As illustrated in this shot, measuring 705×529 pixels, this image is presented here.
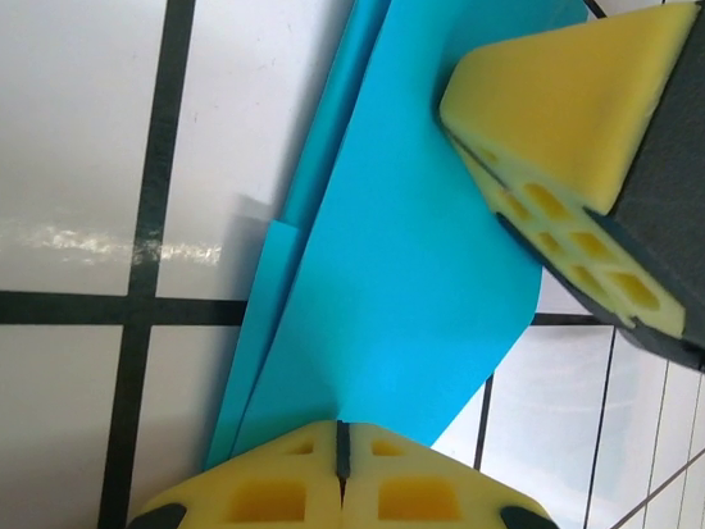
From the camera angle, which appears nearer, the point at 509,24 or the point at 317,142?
the point at 317,142

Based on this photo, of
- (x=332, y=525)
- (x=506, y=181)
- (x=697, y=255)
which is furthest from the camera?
(x=506, y=181)

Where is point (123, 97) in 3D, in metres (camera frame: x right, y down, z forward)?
(-0.029, -0.021, 0.063)

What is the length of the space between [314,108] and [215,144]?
20mm

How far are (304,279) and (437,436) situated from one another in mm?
59

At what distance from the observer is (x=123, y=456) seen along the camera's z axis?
6.8cm

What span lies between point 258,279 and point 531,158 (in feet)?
0.164

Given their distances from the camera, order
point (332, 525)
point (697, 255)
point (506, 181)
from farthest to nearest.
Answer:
point (506, 181) → point (697, 255) → point (332, 525)

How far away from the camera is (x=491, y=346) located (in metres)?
0.131

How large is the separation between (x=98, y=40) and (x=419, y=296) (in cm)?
7.5

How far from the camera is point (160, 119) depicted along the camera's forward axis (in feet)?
0.219

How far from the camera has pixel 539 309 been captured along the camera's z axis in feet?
0.514

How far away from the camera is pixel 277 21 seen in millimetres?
78

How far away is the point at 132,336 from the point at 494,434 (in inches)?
4.39

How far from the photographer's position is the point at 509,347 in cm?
13.8

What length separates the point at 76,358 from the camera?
0.062 meters

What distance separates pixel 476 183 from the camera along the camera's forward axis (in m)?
0.118

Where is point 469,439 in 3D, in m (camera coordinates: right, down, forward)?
(0.031, 0.047, 0.136)

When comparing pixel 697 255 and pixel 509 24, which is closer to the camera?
pixel 697 255

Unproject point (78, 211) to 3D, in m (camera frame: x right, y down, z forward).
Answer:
(-0.034, -0.006, 0.061)

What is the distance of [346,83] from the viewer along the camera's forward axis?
0.088 metres

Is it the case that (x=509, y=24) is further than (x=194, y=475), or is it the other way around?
(x=509, y=24)

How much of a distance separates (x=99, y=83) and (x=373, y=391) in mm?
73
